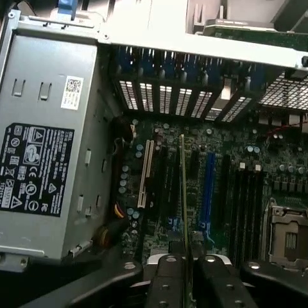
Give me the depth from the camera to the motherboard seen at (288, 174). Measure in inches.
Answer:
Roughly 12.8 inches.
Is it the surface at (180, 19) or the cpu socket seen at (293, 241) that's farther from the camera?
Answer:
Farther: the surface at (180, 19)
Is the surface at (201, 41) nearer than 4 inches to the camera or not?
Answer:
No.
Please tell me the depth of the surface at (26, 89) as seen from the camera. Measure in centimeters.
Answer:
It's roughly 19.9 centimeters from the lens.
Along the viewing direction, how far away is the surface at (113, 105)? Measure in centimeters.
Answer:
Roughly 28.6 centimeters.
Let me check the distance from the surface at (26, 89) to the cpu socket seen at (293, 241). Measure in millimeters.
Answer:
The distance is about 338 millimeters.
